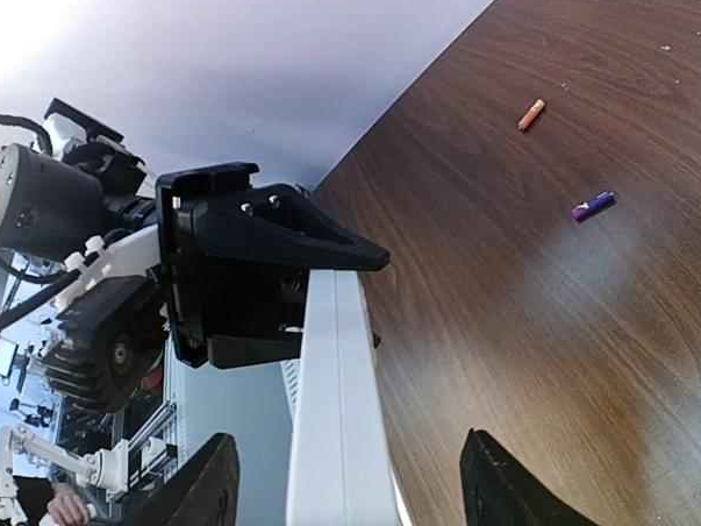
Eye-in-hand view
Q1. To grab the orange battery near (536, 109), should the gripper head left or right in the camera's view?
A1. right

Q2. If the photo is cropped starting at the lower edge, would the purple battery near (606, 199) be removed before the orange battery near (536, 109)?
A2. yes

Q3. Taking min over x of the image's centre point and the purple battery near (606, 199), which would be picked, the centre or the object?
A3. the centre

